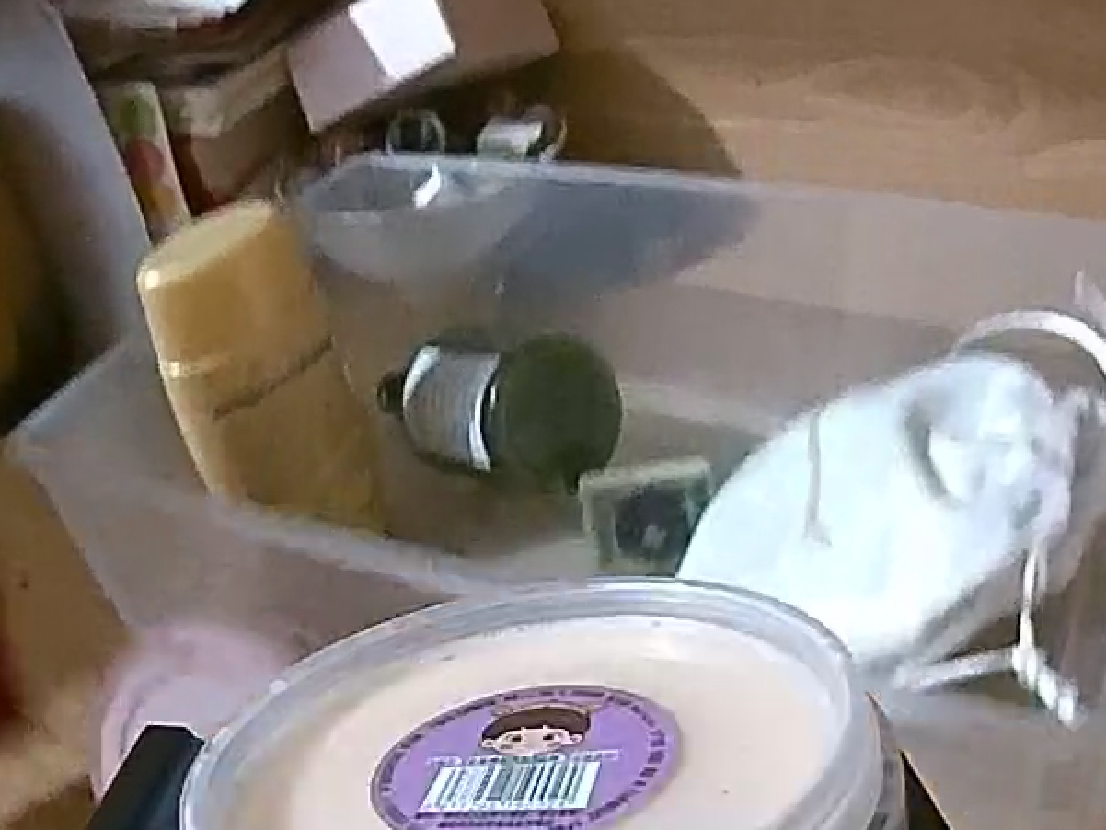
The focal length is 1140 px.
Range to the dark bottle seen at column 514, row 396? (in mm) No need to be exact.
Around 286 mm

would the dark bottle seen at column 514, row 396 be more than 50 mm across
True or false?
False

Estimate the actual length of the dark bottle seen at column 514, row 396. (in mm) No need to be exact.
Around 63 mm

